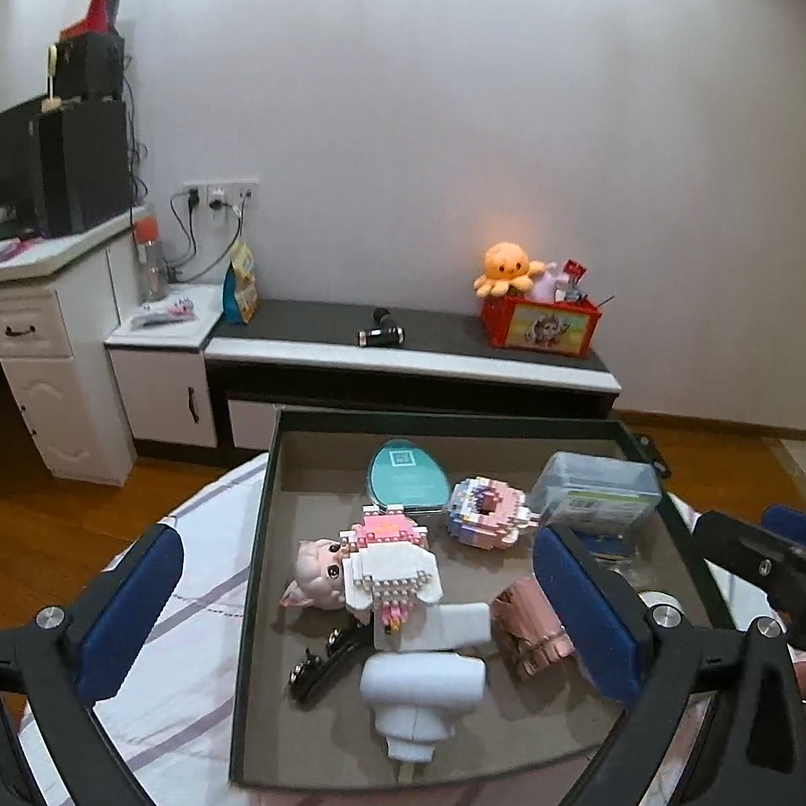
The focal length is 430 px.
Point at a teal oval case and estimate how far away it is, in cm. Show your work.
Location: (404, 474)
Endpoints: (369, 470), (449, 484)
Size in the image = √((449 - 369)² + (484 - 470)²) = 81 px
Physical size ≈ 5.4 cm
Distance = focal length · physical size / size in the image = 430 · 5.4 / 81 = 28.7 cm
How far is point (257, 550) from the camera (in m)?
0.205
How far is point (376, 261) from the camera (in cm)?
127.8
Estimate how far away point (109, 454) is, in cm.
110.1
